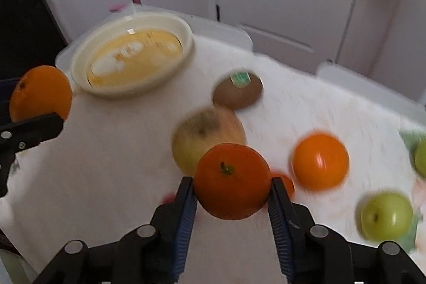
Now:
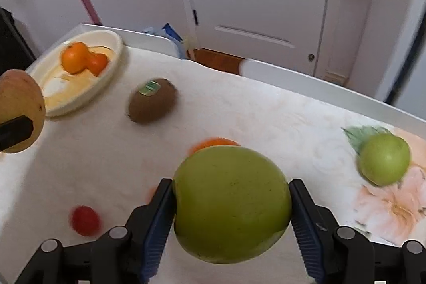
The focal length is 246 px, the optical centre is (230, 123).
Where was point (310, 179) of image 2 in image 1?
[379, 170]
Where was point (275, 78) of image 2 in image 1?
[347, 83]
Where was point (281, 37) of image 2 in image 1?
[302, 41]
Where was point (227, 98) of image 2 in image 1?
[306, 96]
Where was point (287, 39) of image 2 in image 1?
[308, 44]
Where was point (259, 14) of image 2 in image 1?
[284, 17]
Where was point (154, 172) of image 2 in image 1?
hidden
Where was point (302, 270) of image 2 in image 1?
hidden
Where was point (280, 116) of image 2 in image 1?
[352, 117]
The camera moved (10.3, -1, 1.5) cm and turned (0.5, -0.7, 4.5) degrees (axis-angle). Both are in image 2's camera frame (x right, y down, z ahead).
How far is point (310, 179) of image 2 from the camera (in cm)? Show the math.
In image 1: (379, 170)
Lens distortion: too large to triangulate
Depth by eye: about 22.2 cm
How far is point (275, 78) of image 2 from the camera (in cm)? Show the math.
In image 1: (347, 83)
Lens distortion: too large to triangulate
Depth by eye: about 27.9 cm
